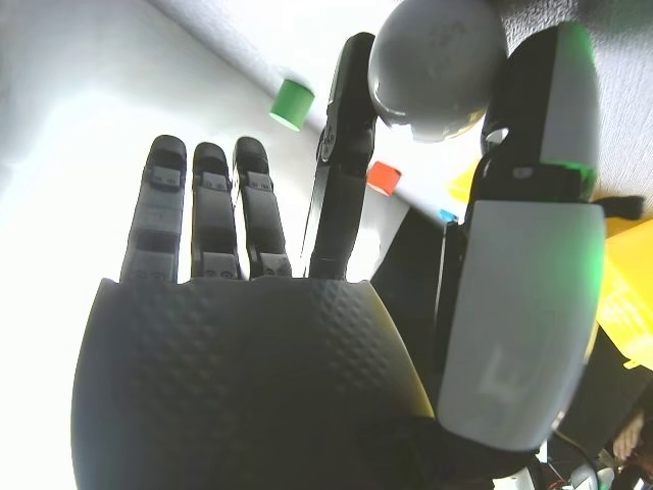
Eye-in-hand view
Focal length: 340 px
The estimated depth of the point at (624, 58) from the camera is 0.094m.
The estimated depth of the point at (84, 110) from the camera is 0.312m.
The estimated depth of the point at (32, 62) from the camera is 0.271m.
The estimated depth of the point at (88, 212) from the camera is 0.348m.
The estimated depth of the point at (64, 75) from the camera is 0.290m.
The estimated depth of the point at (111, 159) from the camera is 0.345m.
